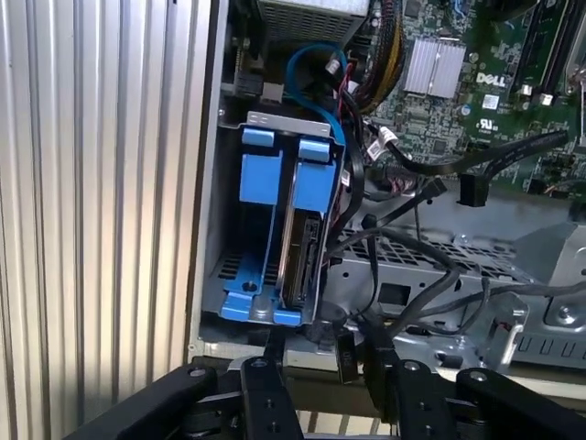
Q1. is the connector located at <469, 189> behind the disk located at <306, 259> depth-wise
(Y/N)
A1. N.

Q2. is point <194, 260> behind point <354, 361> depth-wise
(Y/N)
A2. Y.

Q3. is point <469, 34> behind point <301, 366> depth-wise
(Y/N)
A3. Y.

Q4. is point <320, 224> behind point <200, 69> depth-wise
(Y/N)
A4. N.

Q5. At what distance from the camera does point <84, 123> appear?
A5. Approximately 0.333m.

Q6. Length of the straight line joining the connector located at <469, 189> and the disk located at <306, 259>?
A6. Approximately 0.100m.

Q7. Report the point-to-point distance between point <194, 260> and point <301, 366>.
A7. Approximately 0.089m.

